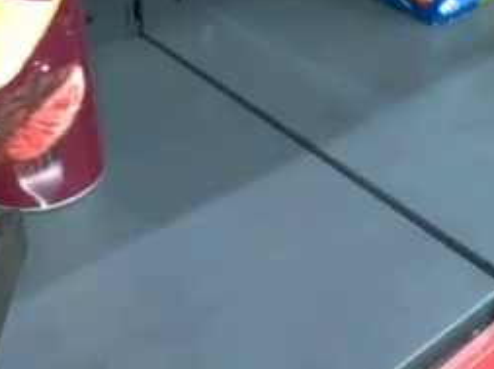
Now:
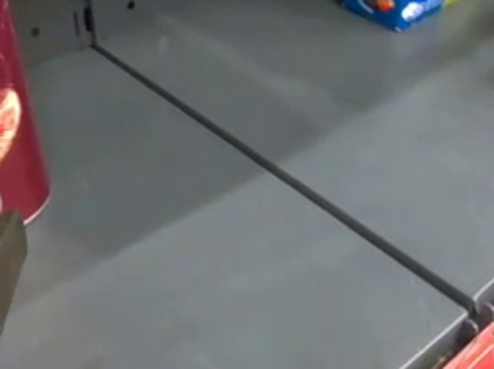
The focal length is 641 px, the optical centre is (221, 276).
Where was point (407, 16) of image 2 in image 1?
[445, 11]
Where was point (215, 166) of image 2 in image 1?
[261, 147]
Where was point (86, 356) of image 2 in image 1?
[144, 314]
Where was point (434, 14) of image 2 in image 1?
[471, 10]
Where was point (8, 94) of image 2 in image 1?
[75, 69]
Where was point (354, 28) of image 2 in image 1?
[393, 22]
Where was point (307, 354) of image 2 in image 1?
[351, 318]
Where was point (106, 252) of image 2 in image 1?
[159, 222]
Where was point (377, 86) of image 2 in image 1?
[416, 76]
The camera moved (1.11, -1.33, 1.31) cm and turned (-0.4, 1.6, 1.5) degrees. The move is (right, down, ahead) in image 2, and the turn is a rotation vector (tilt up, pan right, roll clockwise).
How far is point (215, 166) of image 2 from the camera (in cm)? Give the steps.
In image 1: (261, 147)
Lens distortion: small
Without the rotation = (261, 147) rotated by (0.4, -1.6, -1.5) degrees = (240, 142)
Disparity in x = 240 - 215 = 25 px
Pixels from centre = 240 - 221 = 19 px
Depth = (focal length * move right - pixels from centre * move ahead) / disparity = (641 * 1.11 - 19 * 1.31) / 25 = (711.51 - 24.89) / 25 = 686.62 / 25 = 27.5 cm
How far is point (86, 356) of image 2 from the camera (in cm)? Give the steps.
In image 1: (144, 314)
Lens distortion: small
Without the rotation = (144, 314) rotated by (0.4, -1.6, -1.5) degrees = (127, 312)
Disparity in y = 312 - 356 = -44 px
Pixels from centre = 312 - 276 = 36 px
Depth = (focal length * move down - pixels from centre * move ahead) / disparity = (641 * (-1.33) - 36 * 1.31) / (-44) = (-852.53 - 47.16) / (-44) = -899.69 / (-44) = 20.4 cm
